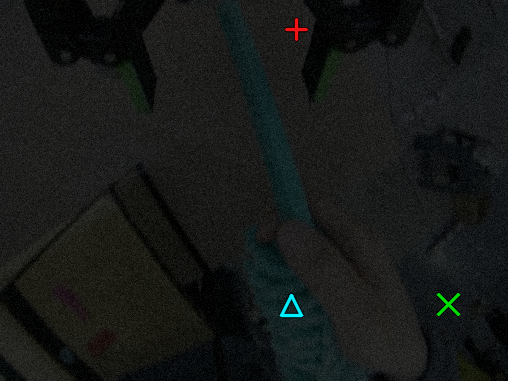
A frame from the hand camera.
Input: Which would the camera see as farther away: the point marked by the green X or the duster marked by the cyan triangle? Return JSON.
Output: {"value": "point marked by the green X"}
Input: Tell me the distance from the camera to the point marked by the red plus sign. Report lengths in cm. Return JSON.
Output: {"value_cm": 39.4}
